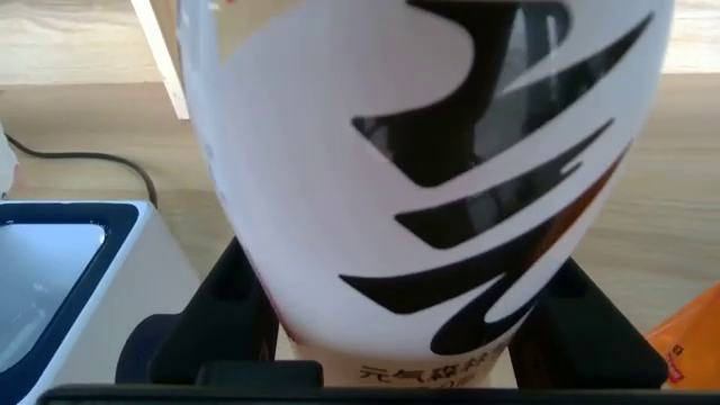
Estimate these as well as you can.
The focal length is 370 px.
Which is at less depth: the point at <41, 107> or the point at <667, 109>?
The point at <667, 109>.
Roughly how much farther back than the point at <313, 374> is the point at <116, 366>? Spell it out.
Eight centimetres.
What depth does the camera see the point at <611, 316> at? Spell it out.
Eight centimetres.
